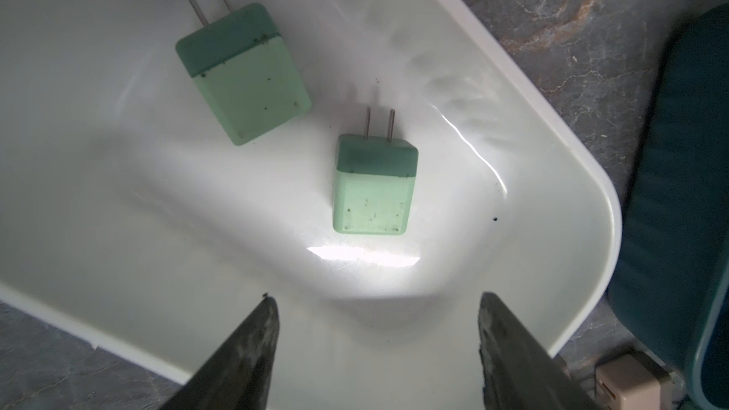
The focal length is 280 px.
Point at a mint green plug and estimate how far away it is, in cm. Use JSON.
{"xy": [234, 55], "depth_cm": 11.9}
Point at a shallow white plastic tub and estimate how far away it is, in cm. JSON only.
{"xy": [136, 227], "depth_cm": 13.1}
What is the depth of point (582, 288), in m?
0.14
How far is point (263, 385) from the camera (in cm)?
8.7
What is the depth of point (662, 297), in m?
0.17
